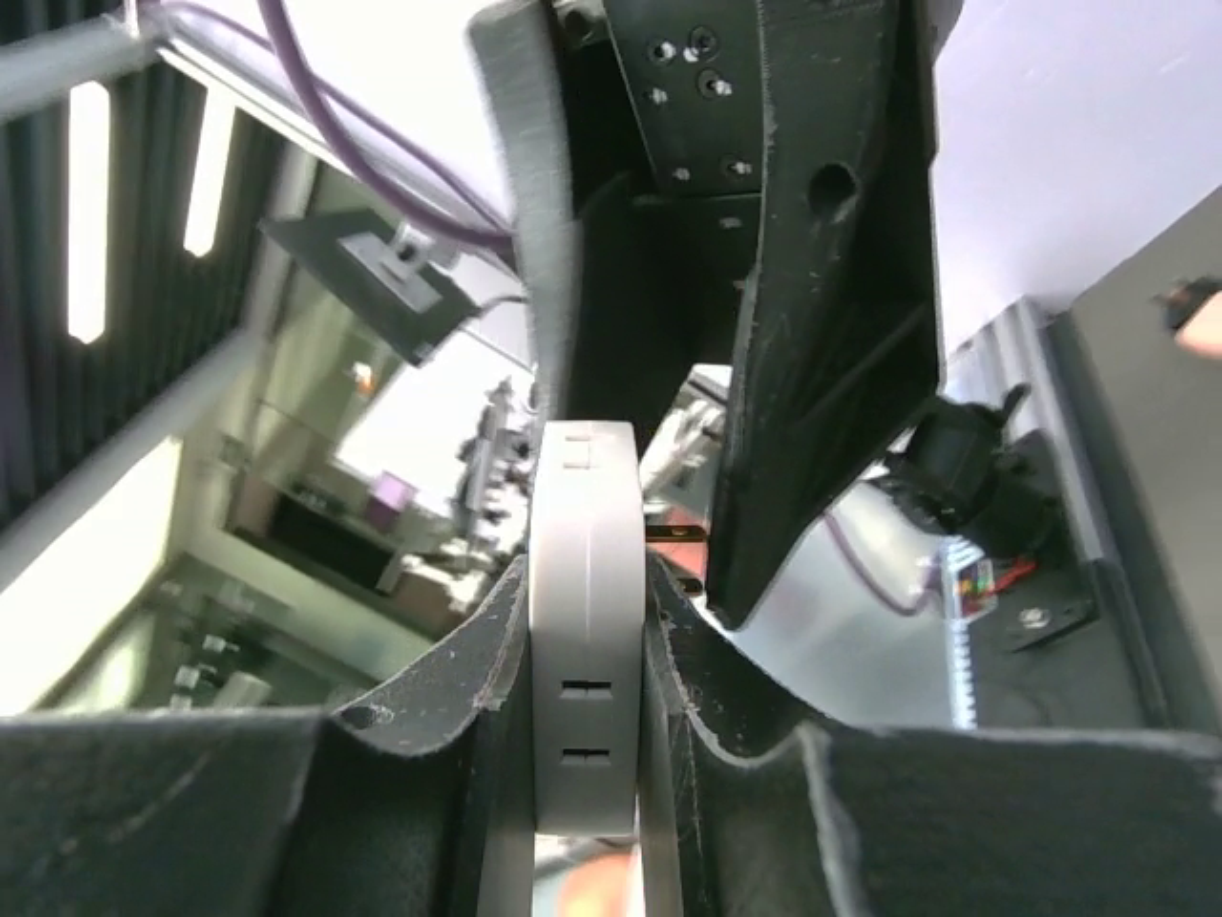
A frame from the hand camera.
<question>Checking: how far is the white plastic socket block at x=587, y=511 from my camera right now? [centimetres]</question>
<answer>11.0</answer>
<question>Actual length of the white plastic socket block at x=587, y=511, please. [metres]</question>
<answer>0.069</answer>
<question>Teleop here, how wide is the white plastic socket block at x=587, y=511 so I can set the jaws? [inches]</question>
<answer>0.6</answer>
